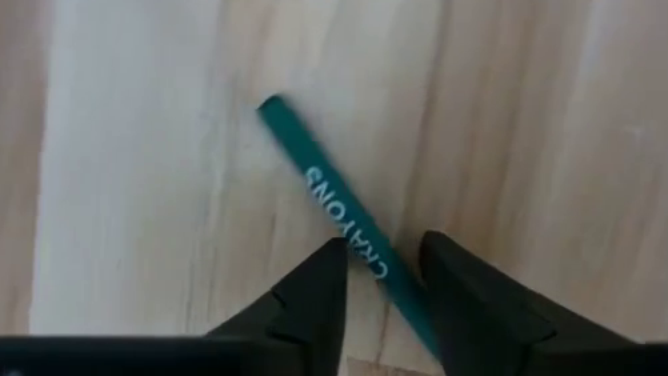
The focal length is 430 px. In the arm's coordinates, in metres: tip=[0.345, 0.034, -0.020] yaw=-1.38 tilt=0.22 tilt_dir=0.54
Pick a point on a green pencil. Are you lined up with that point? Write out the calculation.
Green pencil: at (346, 220)
Where the gripper would land: (390, 259)
Error right in the picture ≈ -0.010 m
Error up in the picture ≈ 0.012 m
Picture right, in the arm's axes = (cos(yaw), sin(yaw)) = (cos(-1.38), sin(-1.38)) = (0.190, -0.982)
Picture up, in the arm's axes = (-sin(yaw), cos(yaw)) = (0.982, 0.190)
Move = error right × picture right + error up × picture up = -0.010 × (0.190, -0.982) + 0.012 × (0.982, 0.190) = (0.010, 0.012) m
New position = tip + move = (0.345, 0.034) + (0.010, 0.012) = (0.355, 0.046) m
Length of the move = √(0.010² + 0.012²) = 0.016 m
Lined up (within 0.02 m)? 0.016 < 0.02, so yes
